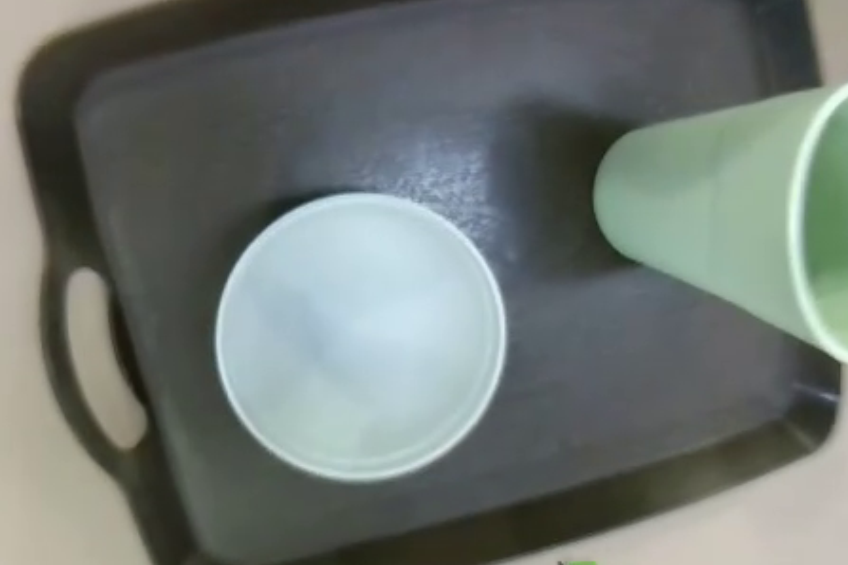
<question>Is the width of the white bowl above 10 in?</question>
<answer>No.</answer>
